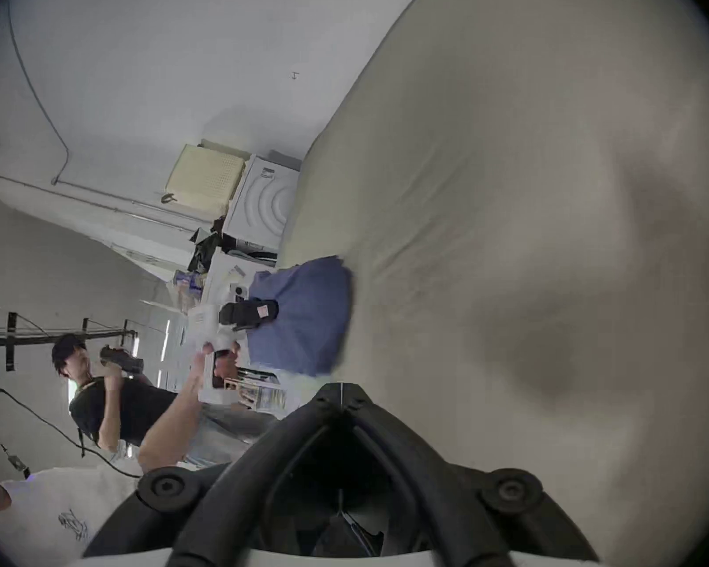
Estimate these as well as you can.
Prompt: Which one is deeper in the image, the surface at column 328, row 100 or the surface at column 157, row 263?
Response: the surface at column 157, row 263

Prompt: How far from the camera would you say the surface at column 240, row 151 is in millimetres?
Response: 1469 mm

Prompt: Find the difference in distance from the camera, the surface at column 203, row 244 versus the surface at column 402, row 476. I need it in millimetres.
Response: 1202 mm

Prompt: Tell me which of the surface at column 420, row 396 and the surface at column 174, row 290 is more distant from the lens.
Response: the surface at column 174, row 290

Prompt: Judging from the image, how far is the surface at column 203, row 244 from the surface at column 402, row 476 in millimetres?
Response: 1515 mm

